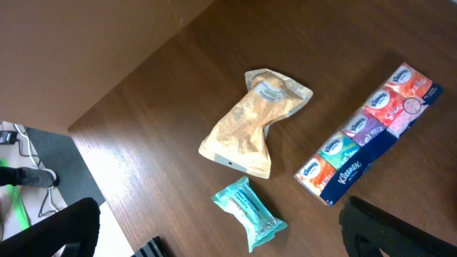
Q: To put a marker next to the tissue pack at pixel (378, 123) on the side nearest the tan pouch, should it go on the right or left of the tissue pack in the photo?
A. right B. left
A: B. left
Q: Starting from the middle of the photo, should the arm slide left or right to touch the tissue pack?
A. left B. right
A: B. right
